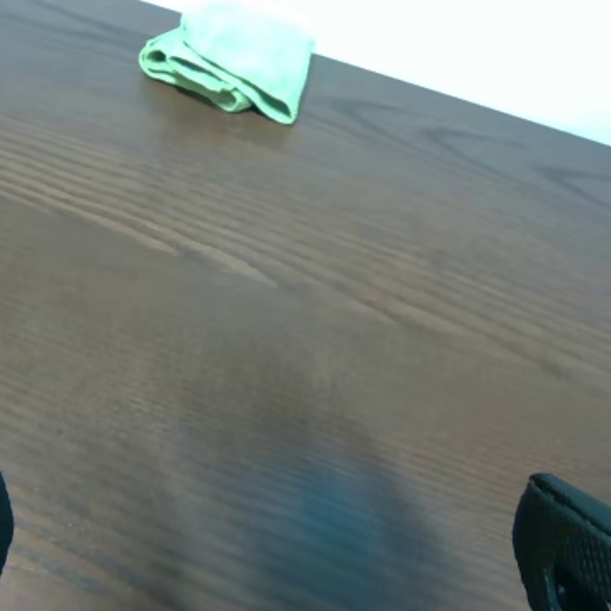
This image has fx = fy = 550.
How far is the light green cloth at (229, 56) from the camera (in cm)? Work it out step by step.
Real size: about 12.1 cm
Edge pixels: (163, 34), (305, 81)
Size in the image = sqrt((305 - 163)^2 + (81 - 34)^2) = 150 px
Depth = focal length * real size / size in the image = 550 * 12.1 / 150 = 44.4 cm
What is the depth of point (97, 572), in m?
0.20
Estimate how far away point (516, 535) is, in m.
0.10
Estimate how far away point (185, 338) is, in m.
0.28
